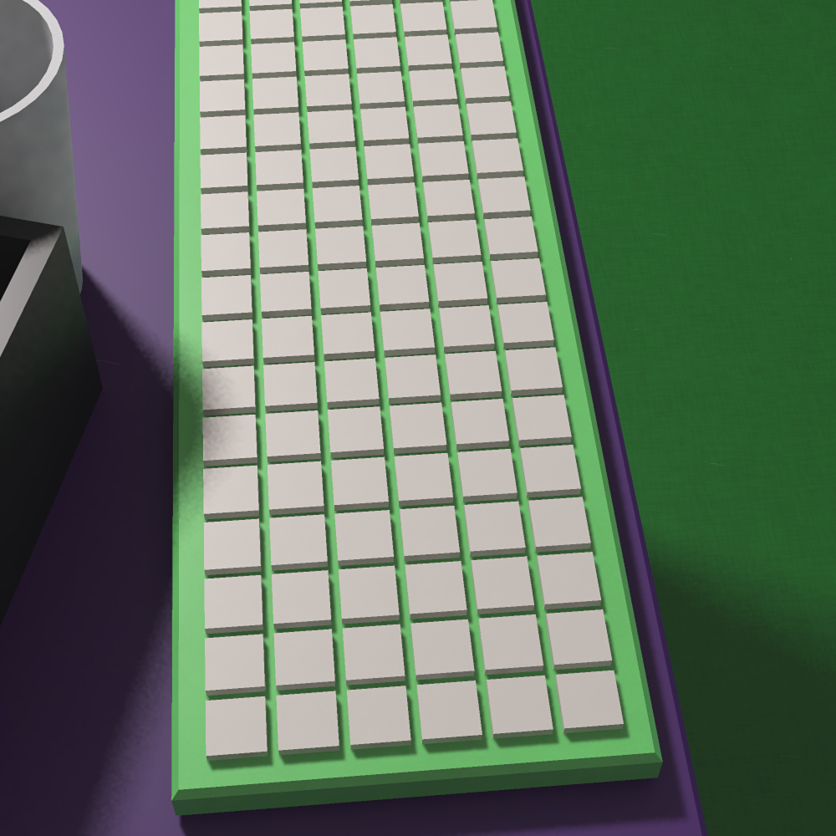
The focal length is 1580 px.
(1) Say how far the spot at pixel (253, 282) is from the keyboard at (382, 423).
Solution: 7.1cm
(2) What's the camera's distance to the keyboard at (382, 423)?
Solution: 48.3cm
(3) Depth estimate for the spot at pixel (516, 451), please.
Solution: 47.7cm
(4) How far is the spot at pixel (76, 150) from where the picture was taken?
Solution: 57.2cm
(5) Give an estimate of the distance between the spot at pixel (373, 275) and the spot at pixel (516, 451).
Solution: 8.3cm
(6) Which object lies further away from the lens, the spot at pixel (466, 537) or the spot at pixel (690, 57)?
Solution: the spot at pixel (690, 57)
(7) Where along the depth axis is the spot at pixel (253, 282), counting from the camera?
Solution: 51.6cm
